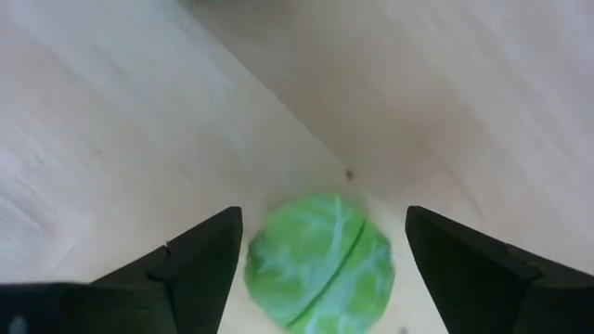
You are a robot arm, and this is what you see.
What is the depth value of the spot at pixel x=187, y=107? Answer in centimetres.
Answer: The depth is 11.8 cm.
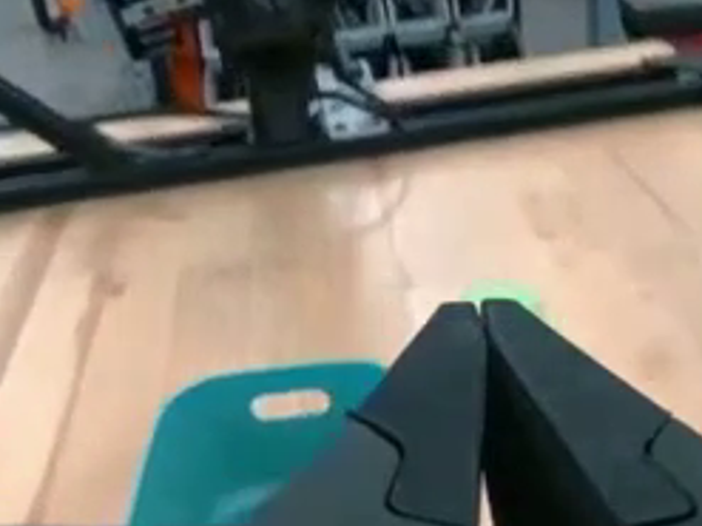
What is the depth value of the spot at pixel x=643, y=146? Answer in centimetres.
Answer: The depth is 68.5 cm.
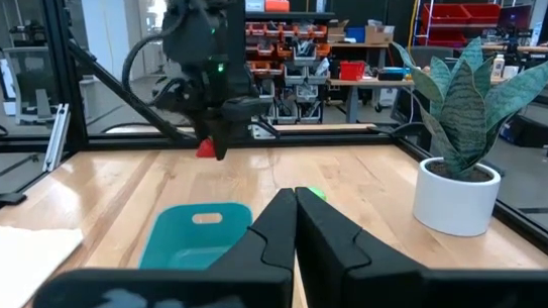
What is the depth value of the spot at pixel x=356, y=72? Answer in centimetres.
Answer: The depth is 229.4 cm.
